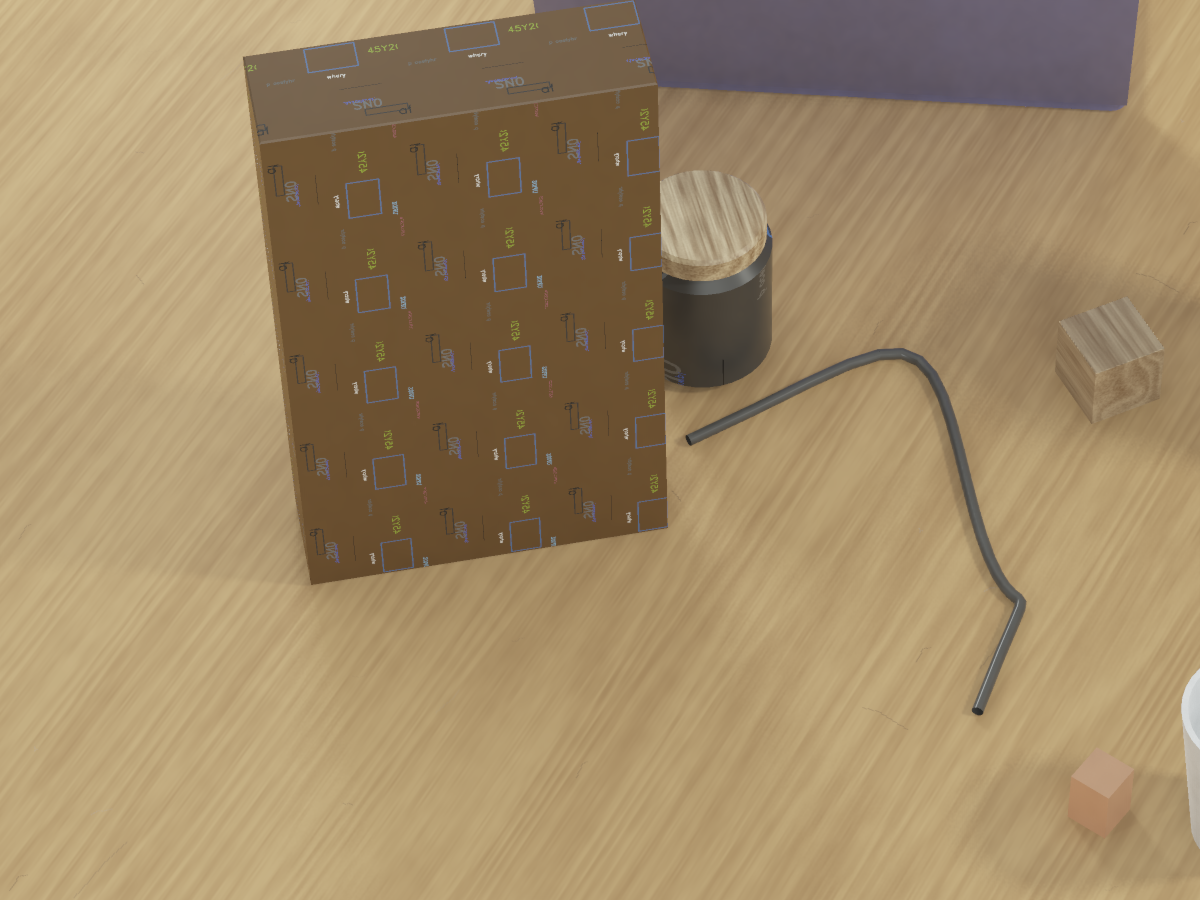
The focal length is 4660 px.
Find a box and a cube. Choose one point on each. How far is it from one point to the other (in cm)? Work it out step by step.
Box: pixel (466, 286), depth ≈ 213.8 cm
Cube: pixel (1109, 360), depth ≈ 231.2 cm
Offset in the image plane ≈ 31.5 cm
Depth offset = 231.2 − 213.8 = 17.4 cm
Distance = √(offset in the image plane² + depth offset²) = √(31.5² + 17.4²) = 36.0 cm
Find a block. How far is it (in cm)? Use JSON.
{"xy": [1100, 792], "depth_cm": 215.1}
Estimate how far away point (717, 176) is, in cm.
232.1
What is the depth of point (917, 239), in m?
2.420
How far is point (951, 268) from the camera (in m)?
2.406
